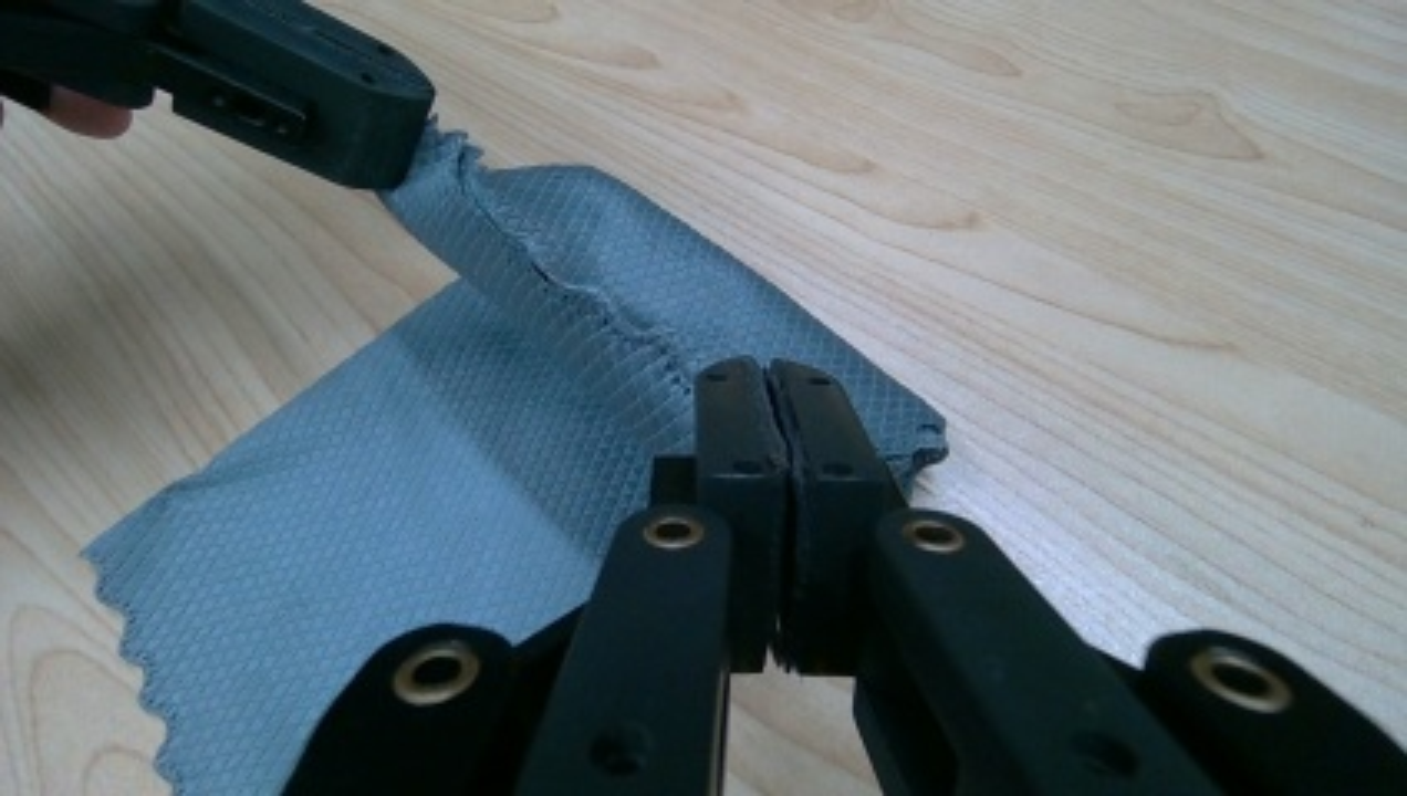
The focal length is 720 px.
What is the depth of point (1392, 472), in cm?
14.4
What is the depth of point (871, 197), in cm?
19.5
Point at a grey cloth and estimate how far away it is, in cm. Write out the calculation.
Position in the image: (416, 505)
Edge pixels: (102, 585), (744, 267)
Span in pixels = √((744 − 102)² + (585 − 267)²) = 716 px
True span ≈ 16.3 cm
Distance = focal length × true span ÷ span in pixels = 720 × 16.3 ÷ 716 = 16.4 cm
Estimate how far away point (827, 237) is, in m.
0.19
